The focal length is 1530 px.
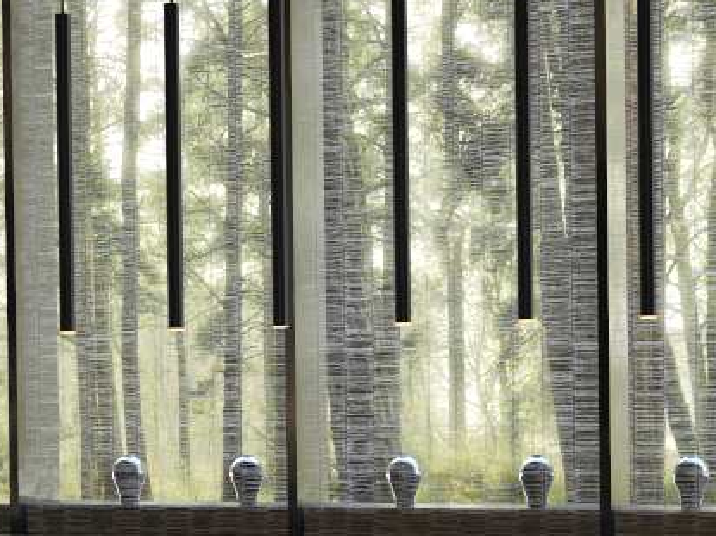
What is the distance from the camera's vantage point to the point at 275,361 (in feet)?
71.2

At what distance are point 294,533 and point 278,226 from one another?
71.9 inches

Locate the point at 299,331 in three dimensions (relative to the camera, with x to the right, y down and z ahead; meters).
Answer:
(-0.27, 0.30, 7.21)

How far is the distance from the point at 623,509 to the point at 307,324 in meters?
1.76

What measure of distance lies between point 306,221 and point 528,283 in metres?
2.04

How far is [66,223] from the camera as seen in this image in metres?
6.29

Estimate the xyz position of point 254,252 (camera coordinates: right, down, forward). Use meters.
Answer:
(-1.43, -0.20, 21.94)

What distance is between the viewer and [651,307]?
17.4 ft

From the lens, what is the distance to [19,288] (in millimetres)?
7815

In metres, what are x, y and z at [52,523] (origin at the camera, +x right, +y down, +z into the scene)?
(-1.50, 1.27, 7.70)

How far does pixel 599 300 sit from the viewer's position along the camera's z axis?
660 cm

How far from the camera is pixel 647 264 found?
5.32 m

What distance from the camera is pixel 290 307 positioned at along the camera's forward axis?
7182 mm

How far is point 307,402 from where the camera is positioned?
7.25 metres

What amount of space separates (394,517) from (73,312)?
175cm

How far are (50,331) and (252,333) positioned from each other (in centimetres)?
127

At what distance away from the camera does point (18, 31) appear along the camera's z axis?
7.94 meters
